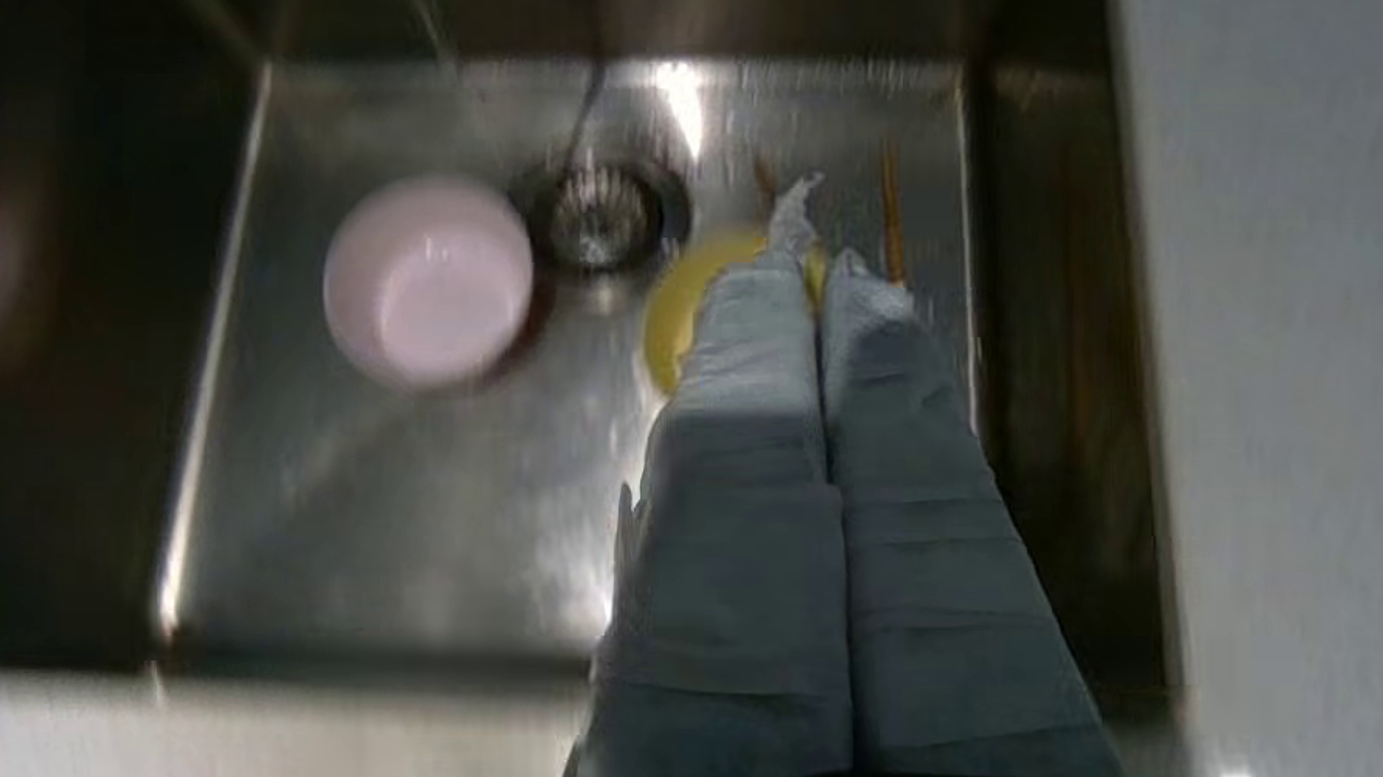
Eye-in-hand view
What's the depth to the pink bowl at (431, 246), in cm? 61.6 cm.
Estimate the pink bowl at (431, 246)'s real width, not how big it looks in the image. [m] 0.124 m.
